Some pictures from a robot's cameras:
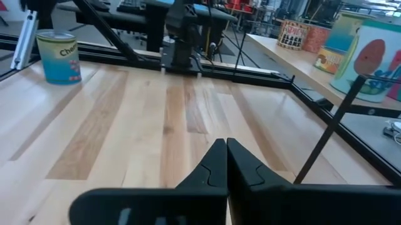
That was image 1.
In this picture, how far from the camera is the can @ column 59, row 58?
393 mm

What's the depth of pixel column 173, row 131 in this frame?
367 mm

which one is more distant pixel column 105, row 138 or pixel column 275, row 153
pixel column 275, row 153

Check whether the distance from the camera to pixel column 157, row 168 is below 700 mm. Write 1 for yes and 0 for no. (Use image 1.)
1

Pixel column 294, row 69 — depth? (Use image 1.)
335 mm

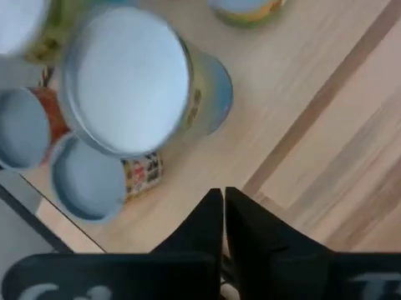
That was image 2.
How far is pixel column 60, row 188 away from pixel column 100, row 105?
106 mm

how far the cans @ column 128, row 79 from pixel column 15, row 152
148 mm

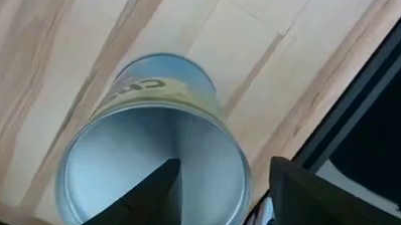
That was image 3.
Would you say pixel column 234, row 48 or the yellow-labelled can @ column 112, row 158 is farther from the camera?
pixel column 234, row 48

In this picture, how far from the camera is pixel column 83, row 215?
110 mm

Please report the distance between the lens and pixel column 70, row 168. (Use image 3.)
105 mm

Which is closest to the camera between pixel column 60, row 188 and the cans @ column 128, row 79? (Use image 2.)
the cans @ column 128, row 79

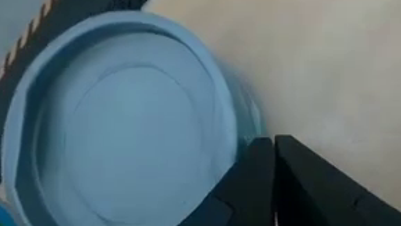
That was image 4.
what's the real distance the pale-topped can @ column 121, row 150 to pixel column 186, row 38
34 mm

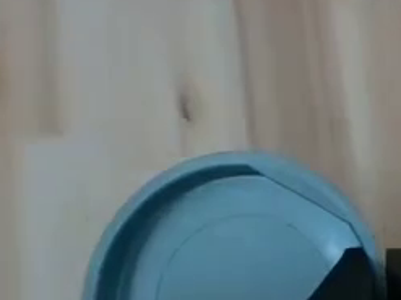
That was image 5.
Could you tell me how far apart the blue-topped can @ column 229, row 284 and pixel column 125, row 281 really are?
24 mm

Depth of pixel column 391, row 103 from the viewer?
164 mm

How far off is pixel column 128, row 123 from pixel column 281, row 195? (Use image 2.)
269 mm

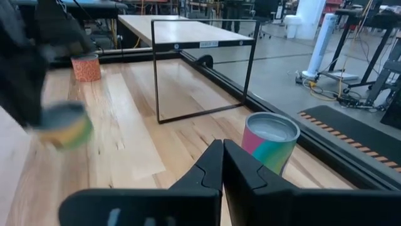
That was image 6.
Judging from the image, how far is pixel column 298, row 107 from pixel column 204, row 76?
1896 mm

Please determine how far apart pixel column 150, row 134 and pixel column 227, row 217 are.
192 mm

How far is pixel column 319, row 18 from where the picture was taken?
3458 mm

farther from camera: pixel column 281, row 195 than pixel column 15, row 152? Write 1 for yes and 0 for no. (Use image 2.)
1

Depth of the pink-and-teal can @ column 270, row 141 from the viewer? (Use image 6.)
222 mm

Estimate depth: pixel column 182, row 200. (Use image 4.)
112 mm

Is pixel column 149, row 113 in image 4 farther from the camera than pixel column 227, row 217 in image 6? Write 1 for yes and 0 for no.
0

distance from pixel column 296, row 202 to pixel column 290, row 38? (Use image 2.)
217 mm

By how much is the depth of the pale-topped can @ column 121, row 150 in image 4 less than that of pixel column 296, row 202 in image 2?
220 mm

